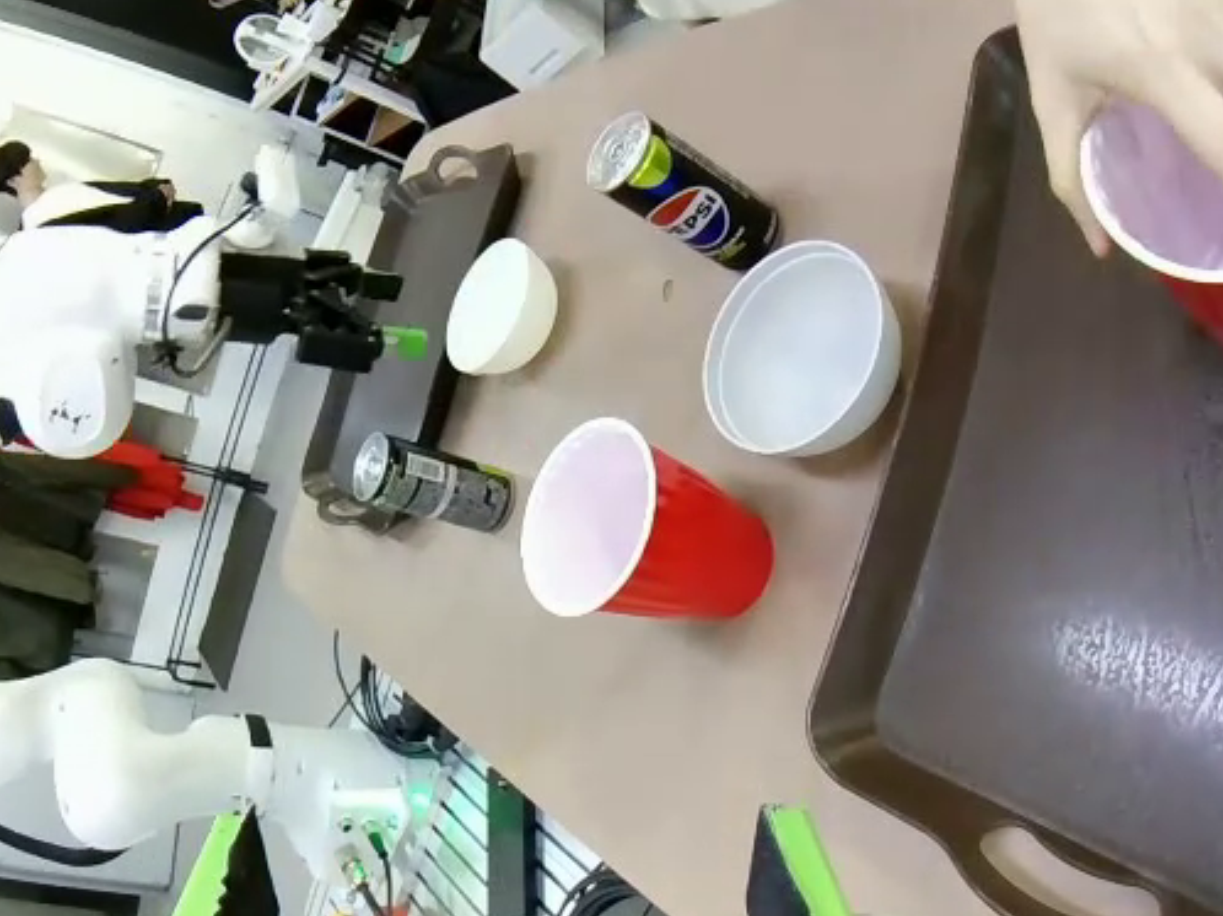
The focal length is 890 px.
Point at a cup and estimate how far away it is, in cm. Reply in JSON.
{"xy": [637, 563], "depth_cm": 39.2}
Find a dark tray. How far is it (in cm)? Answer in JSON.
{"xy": [1052, 656], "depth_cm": 31.5}
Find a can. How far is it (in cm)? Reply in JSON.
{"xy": [642, 165], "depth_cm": 43.3}
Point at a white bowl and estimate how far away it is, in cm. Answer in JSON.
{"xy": [806, 337], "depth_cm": 45.6}
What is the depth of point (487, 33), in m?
2.490
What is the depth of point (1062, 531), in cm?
31.9
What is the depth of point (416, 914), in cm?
94.1
